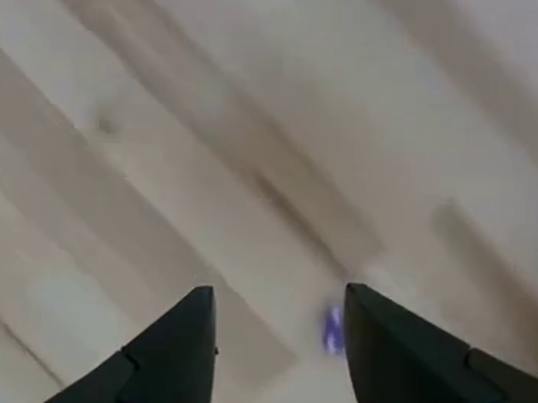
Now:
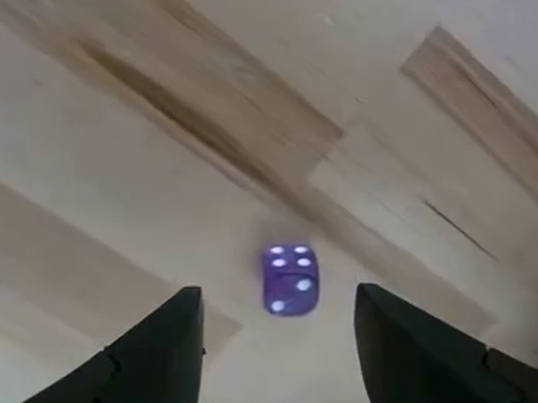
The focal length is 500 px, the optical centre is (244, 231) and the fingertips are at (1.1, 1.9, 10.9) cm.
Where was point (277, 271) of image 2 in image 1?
[335, 322]
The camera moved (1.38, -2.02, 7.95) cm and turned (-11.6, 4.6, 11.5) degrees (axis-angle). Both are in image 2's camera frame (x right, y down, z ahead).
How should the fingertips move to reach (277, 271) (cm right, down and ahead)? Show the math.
Same point in image 1: (335, 322)
Lens distortion: small
Corrected for the turn = (335, 322) rotated by (11.6, -4.6, -11.5) degrees = (299, 205)
Disparity in y = 205 - 271 = -66 px
Pixels from centre = 205 - 231 = -26 px
Depth = (focal length * move down - pixels from centre * move ahead) / disparity = (500 * (-2.02) - (-26) * 7.95) / (-66) = (-1010 - (-206.7)) / (-66) = -803.3 / (-66) = 12.2 cm
Right of the camera = (x - centre x) * depth / focal length = (277 - 244) * 12.2 / 500 = 0.8 cm
Down from the camera = (y - centre y) * depth / focal length = (271 - 231) * 12.2 / 500 = 1.0 cm
From the fingertips = (right, down, depth) - fingertips = (0.8, 1.0, 12.2) - (1.1, 1.9, 10.9) = (-0.3, -0.9, 1.3) cm
Between the fingers? no
